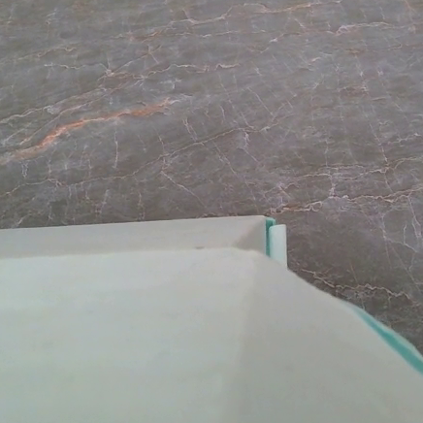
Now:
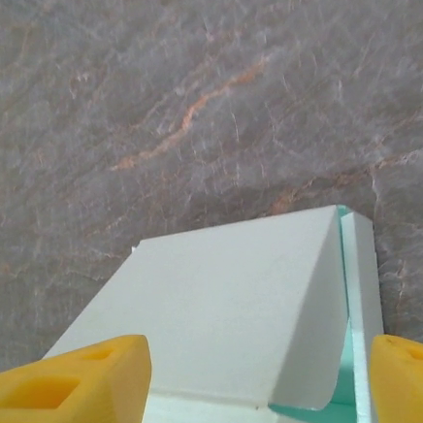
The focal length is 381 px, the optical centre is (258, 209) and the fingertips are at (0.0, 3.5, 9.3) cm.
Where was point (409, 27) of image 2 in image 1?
[316, 106]
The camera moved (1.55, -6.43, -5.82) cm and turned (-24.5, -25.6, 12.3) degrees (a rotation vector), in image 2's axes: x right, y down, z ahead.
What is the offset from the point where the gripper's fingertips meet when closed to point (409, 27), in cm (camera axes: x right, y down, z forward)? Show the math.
Match in image 1: (316, 106)
Lens distortion: small
Without the rotation = (316, 106) rotated by (24.5, 25.6, -12.3) degrees = (508, -201)
Shift in y = -201 - 27 = -228 px
Pixels from centre = -201 - 209 = -410 px
Depth = (focal length * move down - pixels from centre * move ahead) / shift = (381 * (-6.43) - (-410) * (-5.82)) / (-228) = (-2449.83 - 2386.2) / (-228) = -4836.03 / (-228) = 21.2 cm
Right of the camera ~ 8.6 cm
Down from the camera ~ -10.2 cm
From the fingertips = (right, down, depth) - fingertips = (8.6, -10.2, 21.2) - (0.0, 3.5, 9.3) = (8.6, -13.7, 11.9) cm
Between the fingers? no
